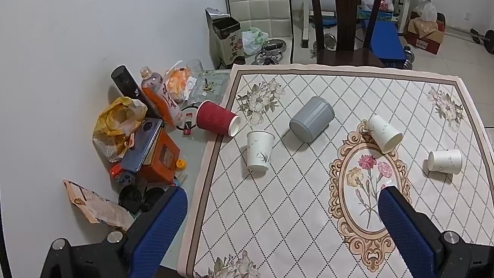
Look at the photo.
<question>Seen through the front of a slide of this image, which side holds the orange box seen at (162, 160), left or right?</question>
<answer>Left</answer>
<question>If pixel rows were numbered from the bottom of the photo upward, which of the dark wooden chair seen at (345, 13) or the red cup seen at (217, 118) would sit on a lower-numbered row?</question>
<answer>The red cup</answer>
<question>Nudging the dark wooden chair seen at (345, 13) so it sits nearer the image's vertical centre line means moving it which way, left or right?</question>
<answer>Left</answer>
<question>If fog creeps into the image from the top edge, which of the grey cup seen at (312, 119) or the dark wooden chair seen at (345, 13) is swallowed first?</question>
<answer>The dark wooden chair</answer>
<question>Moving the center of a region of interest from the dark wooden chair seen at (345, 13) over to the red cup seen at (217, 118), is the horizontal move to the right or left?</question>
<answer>Left</answer>
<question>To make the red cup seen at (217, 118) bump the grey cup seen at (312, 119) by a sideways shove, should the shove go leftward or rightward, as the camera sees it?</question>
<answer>Rightward</answer>
